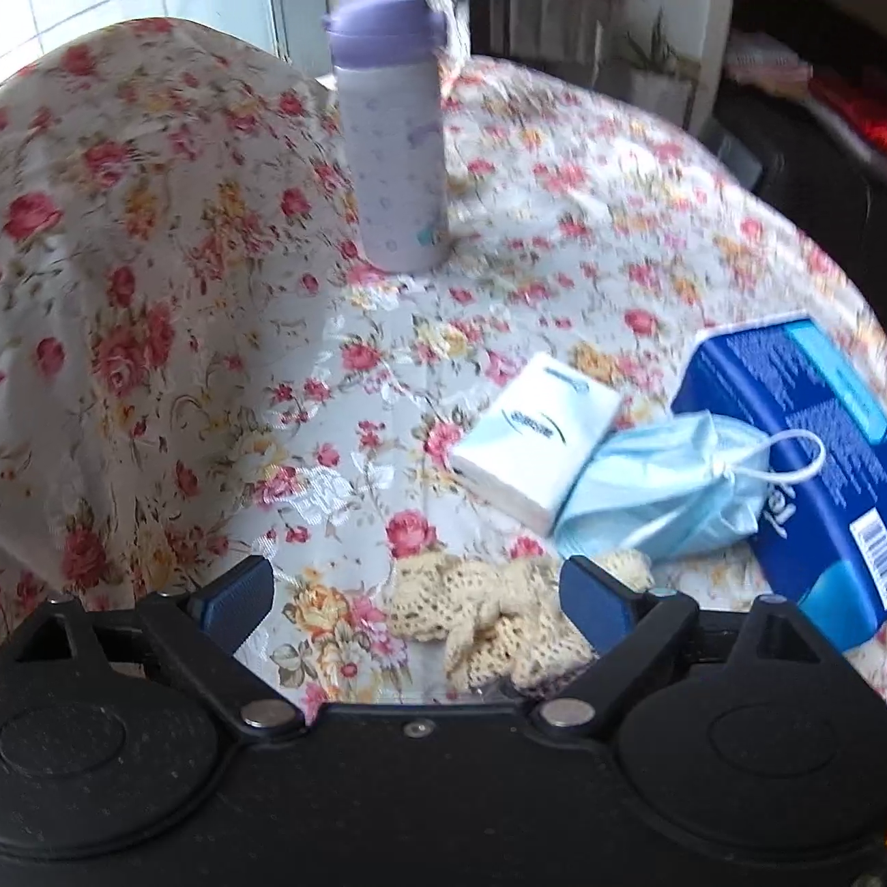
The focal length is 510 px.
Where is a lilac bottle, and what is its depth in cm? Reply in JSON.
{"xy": [391, 136], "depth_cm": 25.3}
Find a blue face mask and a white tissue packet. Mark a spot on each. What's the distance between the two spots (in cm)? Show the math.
Blue face mask: pixel (660, 484), depth ~ 17.7 cm
White tissue packet: pixel (533, 435), depth ~ 21.6 cm
Offset in the image plane ~ 4.6 cm
Depth offset = 21.6 - 17.7 = 3.9 cm
Distance = sqrt(offset in the image plane**2 + depth offset**2) = sqrt(4.6**2 + 3.9**2) = 6.0 cm
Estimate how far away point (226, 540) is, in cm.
22.5
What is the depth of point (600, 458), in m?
0.209
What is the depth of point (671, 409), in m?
0.252
